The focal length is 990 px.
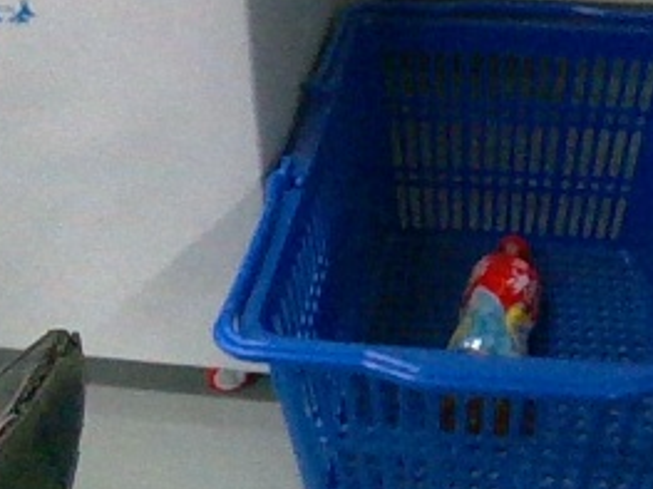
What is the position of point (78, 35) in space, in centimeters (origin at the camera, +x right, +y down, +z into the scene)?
(-16.3, -13.8, 65.3)

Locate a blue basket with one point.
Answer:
(525, 388)

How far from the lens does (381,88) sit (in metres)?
0.897

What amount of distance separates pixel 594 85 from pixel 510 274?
191 millimetres

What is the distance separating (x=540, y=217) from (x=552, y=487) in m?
0.357

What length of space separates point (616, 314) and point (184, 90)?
448 millimetres

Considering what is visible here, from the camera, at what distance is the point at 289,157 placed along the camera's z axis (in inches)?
27.57

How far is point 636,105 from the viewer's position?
87.6 centimetres

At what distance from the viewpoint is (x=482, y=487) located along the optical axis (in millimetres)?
665

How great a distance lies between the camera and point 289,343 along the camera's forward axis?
58.5 centimetres

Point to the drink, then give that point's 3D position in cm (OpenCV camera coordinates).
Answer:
(500, 299), at (14.6, 4.5, 82.9)

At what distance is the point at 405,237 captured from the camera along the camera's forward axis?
967 mm

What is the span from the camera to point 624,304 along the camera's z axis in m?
0.885

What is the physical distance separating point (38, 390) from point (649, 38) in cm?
83.0

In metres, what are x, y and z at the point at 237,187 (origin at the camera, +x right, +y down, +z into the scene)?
(-0.062, -0.041, 0.705)

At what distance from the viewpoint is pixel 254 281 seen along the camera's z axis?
0.617m
